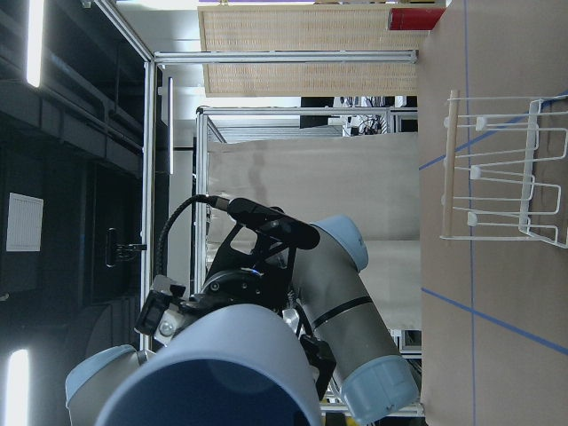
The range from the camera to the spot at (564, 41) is 638 millimeters.
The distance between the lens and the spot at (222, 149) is 2017 millimeters.
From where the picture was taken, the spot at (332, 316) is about 437 millimeters away.
